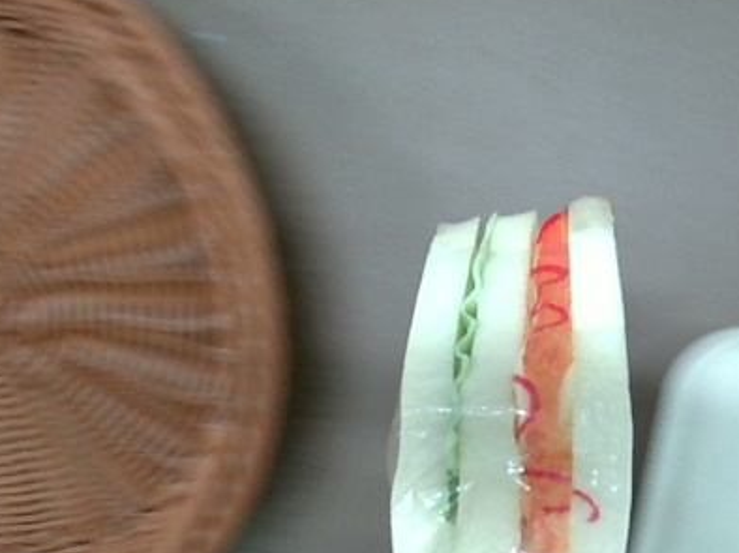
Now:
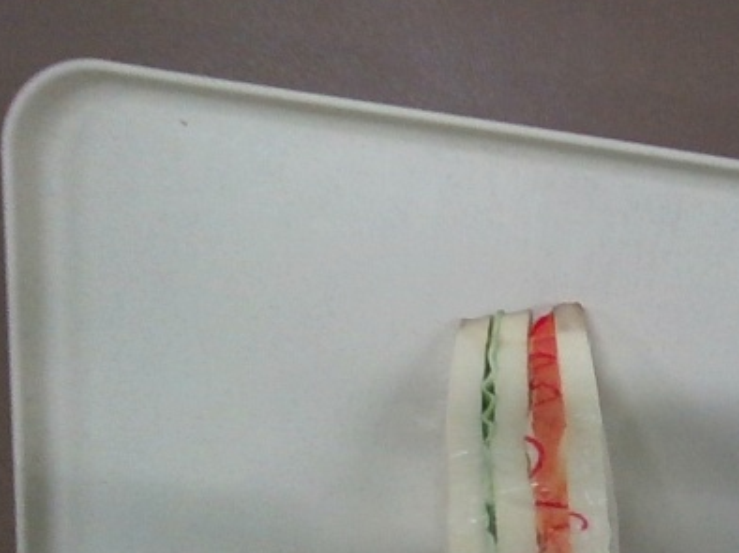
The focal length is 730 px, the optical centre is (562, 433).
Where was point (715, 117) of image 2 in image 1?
out of view
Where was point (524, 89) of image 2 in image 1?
out of view
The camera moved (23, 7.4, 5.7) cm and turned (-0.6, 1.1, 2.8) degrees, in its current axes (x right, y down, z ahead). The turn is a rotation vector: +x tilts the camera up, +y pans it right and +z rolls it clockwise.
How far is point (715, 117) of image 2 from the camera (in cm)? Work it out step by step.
In image 1: out of view, so can't triangulate
Depth ≈ 25.6 cm
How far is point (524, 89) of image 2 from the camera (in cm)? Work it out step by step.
In image 1: out of view, so can't triangulate
Depth ≈ 25.4 cm
